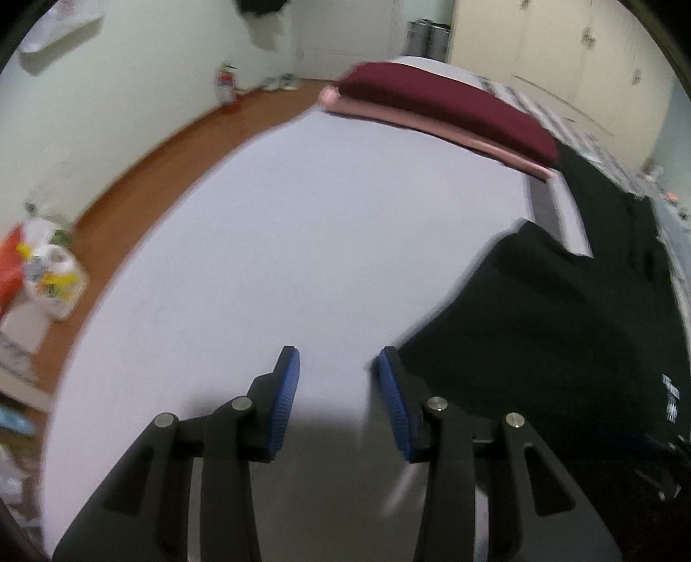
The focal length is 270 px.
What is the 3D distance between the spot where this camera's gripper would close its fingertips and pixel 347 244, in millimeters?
61

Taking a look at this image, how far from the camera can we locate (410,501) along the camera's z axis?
80 mm

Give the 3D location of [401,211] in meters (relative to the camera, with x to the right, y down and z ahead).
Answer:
(0.041, -0.049, 0.171)

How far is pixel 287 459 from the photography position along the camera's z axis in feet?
0.295

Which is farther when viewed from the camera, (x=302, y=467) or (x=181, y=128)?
(x=181, y=128)

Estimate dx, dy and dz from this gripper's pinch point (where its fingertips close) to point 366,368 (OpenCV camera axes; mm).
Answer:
(12, 3, -17)

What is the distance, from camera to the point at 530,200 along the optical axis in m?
0.201

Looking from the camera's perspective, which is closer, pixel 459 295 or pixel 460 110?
pixel 459 295

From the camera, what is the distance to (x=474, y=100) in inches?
9.35

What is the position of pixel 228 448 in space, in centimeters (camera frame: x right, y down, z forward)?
(-2.9, 4.4, 5.6)

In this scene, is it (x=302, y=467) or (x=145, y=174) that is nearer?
(x=302, y=467)

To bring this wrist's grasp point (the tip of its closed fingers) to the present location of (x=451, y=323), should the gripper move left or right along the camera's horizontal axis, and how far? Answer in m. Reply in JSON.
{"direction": "right", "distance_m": 0.057}

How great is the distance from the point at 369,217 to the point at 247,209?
81 mm

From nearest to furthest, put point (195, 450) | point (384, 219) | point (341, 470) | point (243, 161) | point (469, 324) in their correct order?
point (195, 450) < point (341, 470) < point (469, 324) < point (384, 219) < point (243, 161)

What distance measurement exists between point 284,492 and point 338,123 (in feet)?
1.004

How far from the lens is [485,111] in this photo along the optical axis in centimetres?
23.0

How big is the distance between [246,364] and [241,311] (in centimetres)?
2.7

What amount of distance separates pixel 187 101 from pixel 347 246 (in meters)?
1.604

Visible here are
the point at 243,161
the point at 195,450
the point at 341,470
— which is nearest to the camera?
the point at 195,450

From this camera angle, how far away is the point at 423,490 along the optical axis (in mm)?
83

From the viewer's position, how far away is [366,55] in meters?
1.457

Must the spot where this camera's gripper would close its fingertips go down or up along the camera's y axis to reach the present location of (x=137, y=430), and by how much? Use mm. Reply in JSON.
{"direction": "down", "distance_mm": 36}

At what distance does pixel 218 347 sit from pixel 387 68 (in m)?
0.352

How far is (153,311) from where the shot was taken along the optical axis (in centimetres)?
12.2

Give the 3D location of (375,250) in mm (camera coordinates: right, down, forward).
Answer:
(20, -19, 151)

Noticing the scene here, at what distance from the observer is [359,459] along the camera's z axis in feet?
0.300

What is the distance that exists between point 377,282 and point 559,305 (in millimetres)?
122
